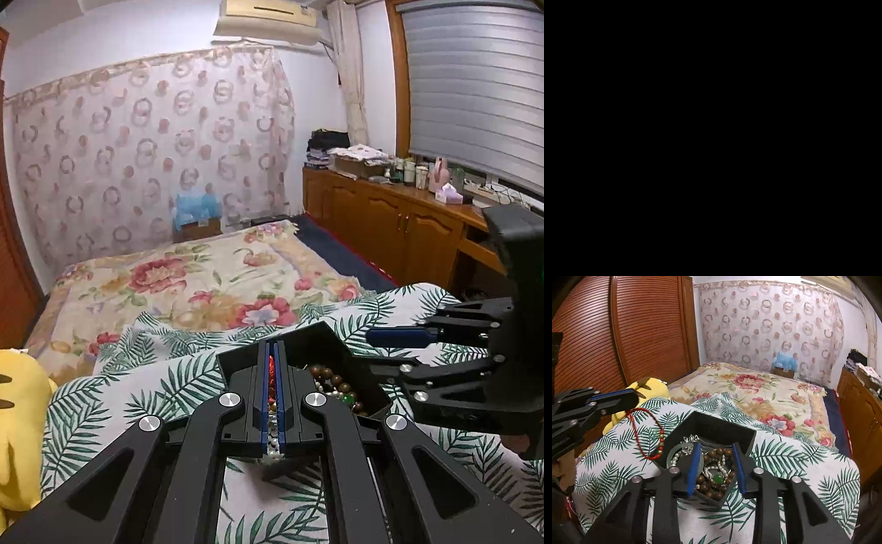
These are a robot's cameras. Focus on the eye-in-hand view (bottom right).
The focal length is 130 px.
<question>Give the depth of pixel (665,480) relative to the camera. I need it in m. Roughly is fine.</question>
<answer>I'd say 0.07 meters.</answer>
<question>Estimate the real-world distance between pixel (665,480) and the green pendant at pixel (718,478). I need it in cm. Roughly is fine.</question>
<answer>I'd say 12 centimeters.</answer>
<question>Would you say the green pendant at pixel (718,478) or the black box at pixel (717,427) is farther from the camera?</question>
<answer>The black box is further.</answer>
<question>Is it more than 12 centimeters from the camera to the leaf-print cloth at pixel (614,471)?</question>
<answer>Yes.</answer>
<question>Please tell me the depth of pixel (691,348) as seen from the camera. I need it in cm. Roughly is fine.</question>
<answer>I'd say 127 centimeters.</answer>
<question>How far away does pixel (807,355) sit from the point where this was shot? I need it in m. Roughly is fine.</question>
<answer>It's about 1.34 meters away.</answer>
